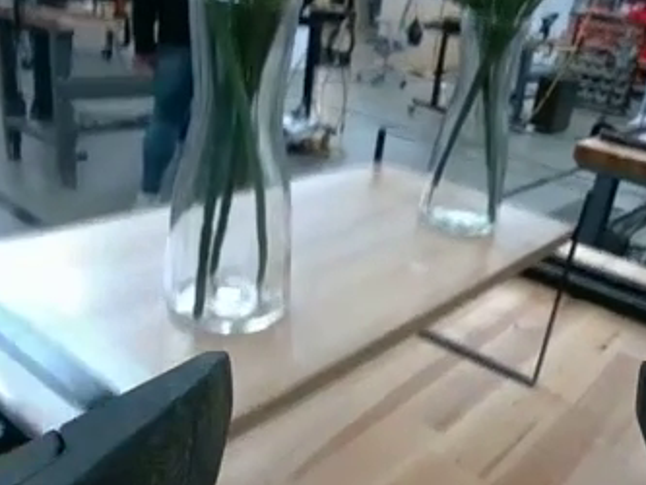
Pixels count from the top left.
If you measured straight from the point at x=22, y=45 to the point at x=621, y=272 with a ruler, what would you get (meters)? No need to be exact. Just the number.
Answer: 3.5
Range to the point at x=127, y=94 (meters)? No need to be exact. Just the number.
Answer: 3.4
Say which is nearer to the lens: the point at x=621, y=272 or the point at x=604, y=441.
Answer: point at x=604, y=441
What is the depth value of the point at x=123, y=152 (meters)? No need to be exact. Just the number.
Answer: 4.0
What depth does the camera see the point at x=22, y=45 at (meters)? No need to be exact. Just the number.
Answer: 3.5
